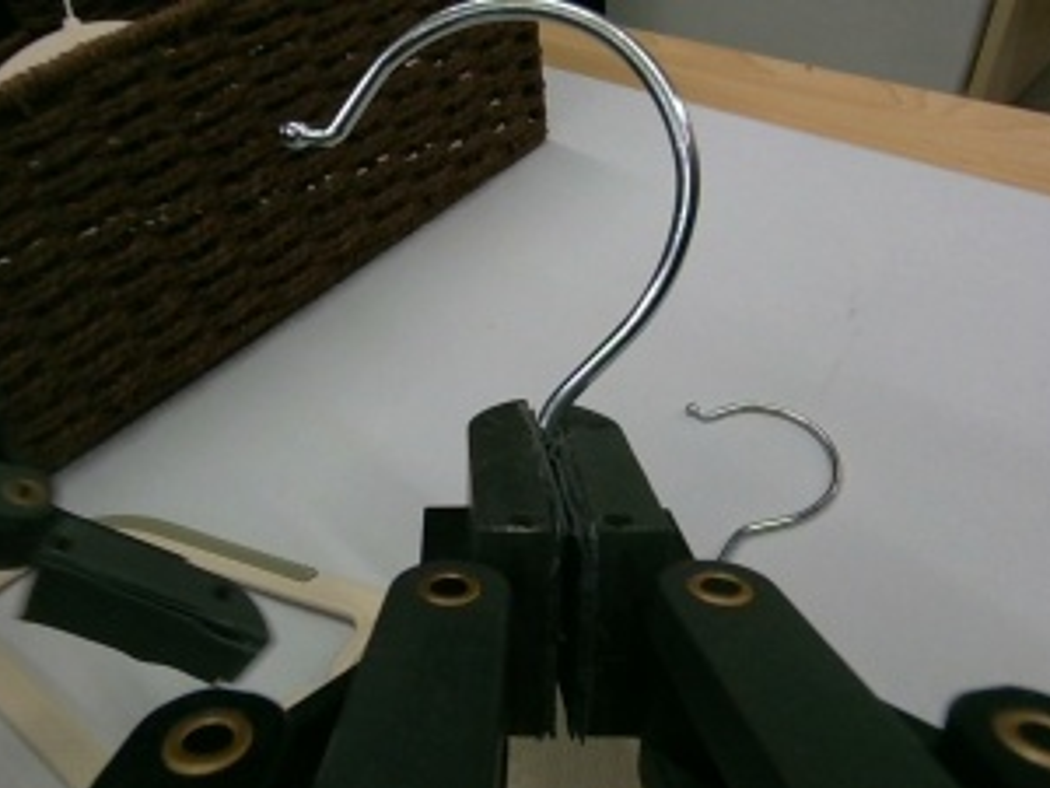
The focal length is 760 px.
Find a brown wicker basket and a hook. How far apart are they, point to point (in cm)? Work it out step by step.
Brown wicker basket: at (71, 236), depth ~ 24.9 cm
Hook: at (764, 527), depth ~ 22.1 cm
Difference in the image plane ~ 23.5 cm
Depth difference = 24.9 - 22.1 = 2.8 cm
Distance = sqrt(difference in the image plane**2 + depth difference**2) = sqrt(23.5**2 + 2.8**2) = 23.7 cm
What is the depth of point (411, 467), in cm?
25.9
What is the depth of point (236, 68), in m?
0.259
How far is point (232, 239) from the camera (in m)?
0.286
